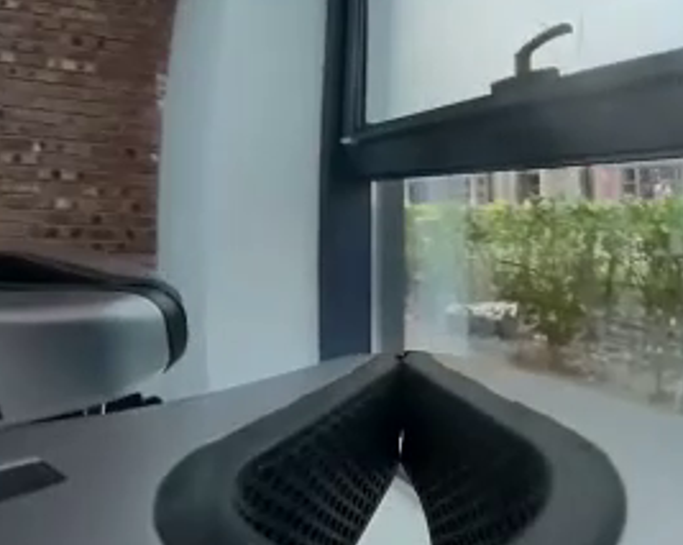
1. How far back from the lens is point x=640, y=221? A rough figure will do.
Roughly 0.41 m.
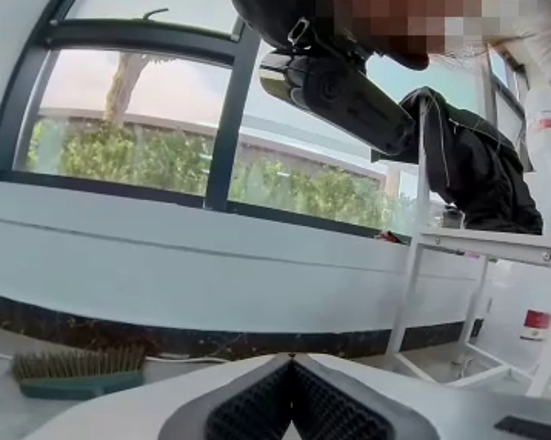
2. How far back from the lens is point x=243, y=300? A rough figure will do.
Roughly 0.55 m.
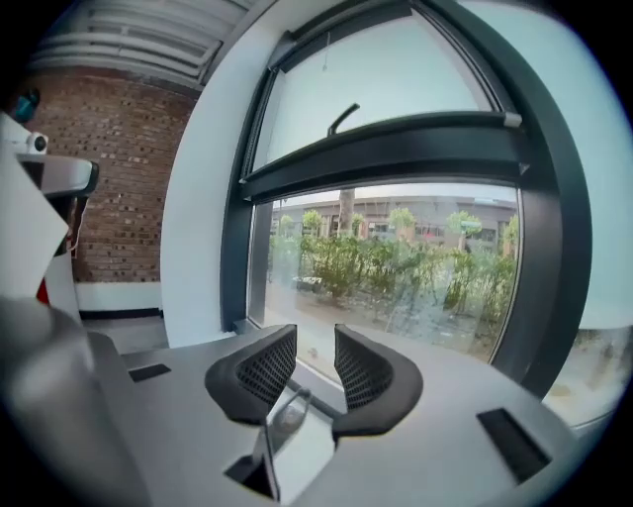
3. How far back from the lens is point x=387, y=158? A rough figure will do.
Roughly 0.25 m.
